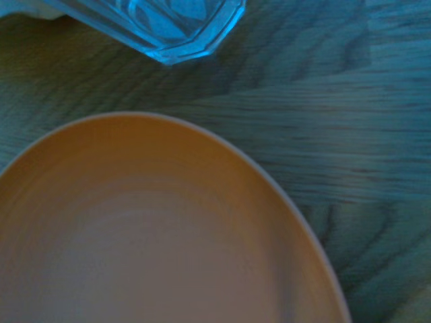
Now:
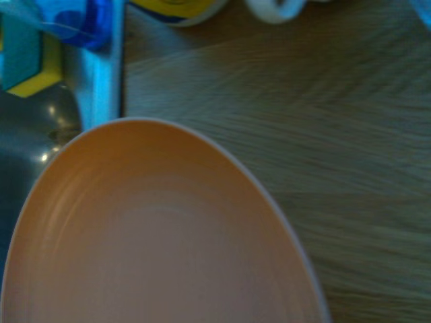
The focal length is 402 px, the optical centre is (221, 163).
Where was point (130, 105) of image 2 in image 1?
out of view
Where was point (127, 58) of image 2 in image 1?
out of view
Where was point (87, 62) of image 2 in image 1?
out of view
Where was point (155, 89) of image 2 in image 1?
out of view
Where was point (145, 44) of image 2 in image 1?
out of view
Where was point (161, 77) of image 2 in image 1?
out of view
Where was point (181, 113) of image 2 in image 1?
out of view
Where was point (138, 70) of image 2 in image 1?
out of view
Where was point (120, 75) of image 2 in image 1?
out of view
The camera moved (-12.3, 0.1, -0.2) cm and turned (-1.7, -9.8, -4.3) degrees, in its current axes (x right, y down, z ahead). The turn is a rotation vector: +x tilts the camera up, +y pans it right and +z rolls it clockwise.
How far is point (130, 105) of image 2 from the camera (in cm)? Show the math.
Same point in image 1: out of view, so can't triangulate
Depth ~ 35.6 cm
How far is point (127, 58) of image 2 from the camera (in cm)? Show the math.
Same point in image 1: out of view, so can't triangulate
Depth ~ 36.5 cm
